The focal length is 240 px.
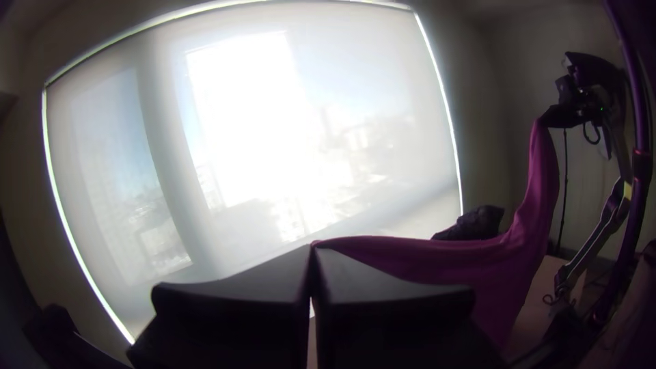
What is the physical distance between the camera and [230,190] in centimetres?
78.8

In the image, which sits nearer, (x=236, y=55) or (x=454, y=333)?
(x=454, y=333)

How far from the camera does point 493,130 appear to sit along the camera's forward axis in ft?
3.76

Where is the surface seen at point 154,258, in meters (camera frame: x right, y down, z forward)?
(-0.579, 0.256, 0.701)

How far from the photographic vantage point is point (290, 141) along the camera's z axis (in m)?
0.84

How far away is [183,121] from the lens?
27.97 inches

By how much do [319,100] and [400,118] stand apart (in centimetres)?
40.3

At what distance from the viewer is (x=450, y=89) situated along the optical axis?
1111mm

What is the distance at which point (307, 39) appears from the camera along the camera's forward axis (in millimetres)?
824

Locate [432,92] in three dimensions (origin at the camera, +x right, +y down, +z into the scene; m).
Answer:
(0.655, -0.521, 1.076)

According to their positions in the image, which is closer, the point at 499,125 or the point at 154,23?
the point at 154,23

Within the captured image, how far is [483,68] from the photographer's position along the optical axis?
100.2cm

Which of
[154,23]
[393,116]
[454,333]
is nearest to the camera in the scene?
[454,333]

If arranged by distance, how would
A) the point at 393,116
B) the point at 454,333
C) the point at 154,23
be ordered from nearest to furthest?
1. the point at 454,333
2. the point at 154,23
3. the point at 393,116

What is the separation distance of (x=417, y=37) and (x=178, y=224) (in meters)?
1.47

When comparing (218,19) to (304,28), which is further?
(304,28)

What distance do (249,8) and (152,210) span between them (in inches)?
34.20

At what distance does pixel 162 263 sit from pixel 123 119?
21.55 inches

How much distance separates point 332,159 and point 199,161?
495 millimetres

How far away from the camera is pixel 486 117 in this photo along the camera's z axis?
1.13 meters

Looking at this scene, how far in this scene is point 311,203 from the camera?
2.924ft

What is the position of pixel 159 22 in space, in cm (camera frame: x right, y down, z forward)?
(-60.5, -66.5, 61.2)

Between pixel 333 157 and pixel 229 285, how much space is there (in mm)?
877
